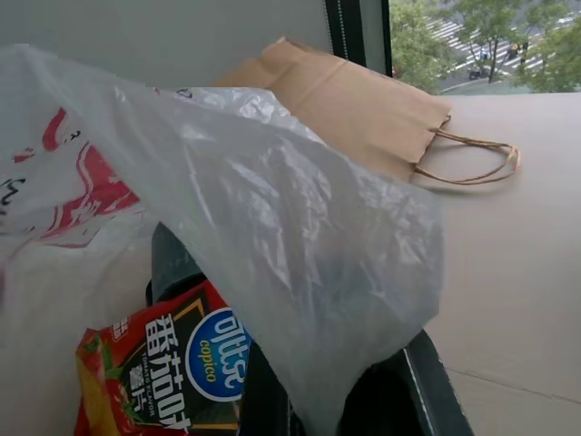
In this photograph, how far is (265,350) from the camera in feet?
0.204

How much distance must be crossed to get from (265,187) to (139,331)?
0.547 ft

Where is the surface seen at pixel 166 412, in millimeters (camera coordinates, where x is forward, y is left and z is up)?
(183, 62, -100)

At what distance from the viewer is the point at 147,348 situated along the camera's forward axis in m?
0.203

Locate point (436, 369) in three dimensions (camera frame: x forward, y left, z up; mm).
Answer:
(60, -25, -26)

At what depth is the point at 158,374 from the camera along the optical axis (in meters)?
0.194

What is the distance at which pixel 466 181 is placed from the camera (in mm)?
365

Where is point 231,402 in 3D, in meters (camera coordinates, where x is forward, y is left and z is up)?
(0.177, 0.027, -0.092)

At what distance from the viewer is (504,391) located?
0.220 m

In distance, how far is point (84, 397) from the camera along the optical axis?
0.223 meters

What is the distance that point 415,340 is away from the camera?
6.3cm

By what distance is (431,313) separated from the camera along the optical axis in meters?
0.066

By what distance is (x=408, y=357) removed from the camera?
2.38 inches
